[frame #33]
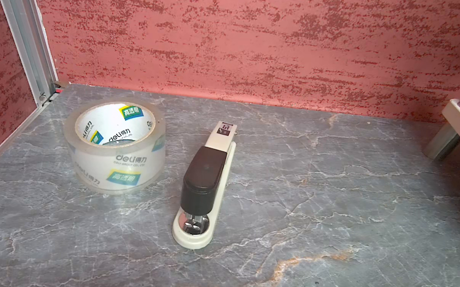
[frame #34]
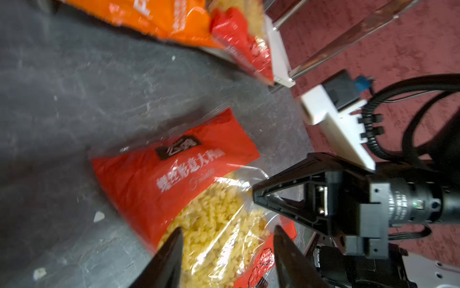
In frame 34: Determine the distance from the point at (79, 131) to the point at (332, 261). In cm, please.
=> 46.5 centimeters.
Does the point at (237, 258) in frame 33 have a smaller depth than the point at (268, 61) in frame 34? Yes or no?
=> Yes.
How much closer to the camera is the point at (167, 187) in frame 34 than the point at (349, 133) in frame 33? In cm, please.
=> 25.4 centimeters.
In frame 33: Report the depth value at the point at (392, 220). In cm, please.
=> 28.5 centimeters.
